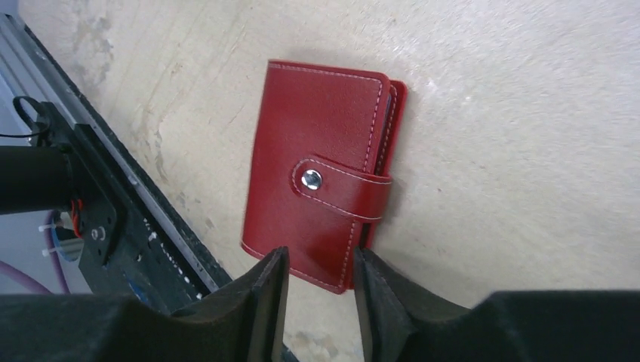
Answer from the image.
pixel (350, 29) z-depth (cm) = 16
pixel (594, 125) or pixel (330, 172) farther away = pixel (330, 172)
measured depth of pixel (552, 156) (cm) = 12
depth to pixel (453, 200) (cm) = 14
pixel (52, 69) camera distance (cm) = 36
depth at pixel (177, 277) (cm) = 25
